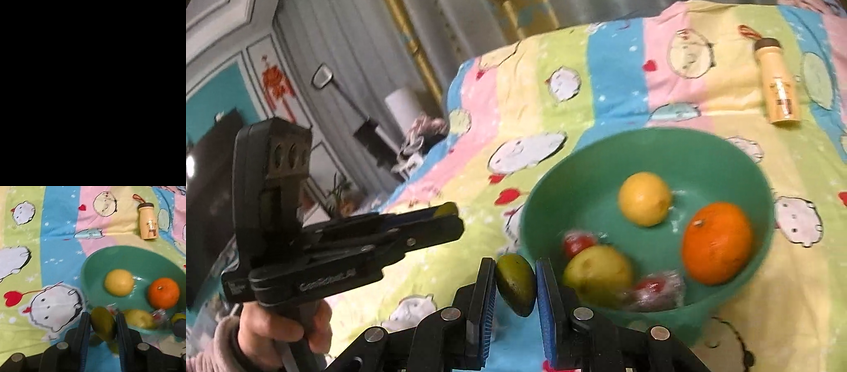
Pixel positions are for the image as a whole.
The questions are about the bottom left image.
Prompt: Is the cream cylindrical bottle located at <148, 222> less than 30 centimetres away from where the picture was taken?
Response: No.

Prompt: Guess how far the bowl located at <94, 264> is from the lens. Measure in cm. Just the number.
Response: 27.5

Prompt: What's the straight distance from the dimpled yellow lemon located at <119, 282> over to pixel <82, 246>, in cm? Just the number.
Response: 20.7

Prompt: Checking: how far is the bowl located at <94, 264> from the cream cylindrical bottle located at <148, 222>, in cm? Just the number.
Response: 33.9

Prompt: How much more remote from the camera is pixel <82, 246> than the dimpled yellow lemon located at <119, 282>, in cm? Just the number.
Response: 16.1

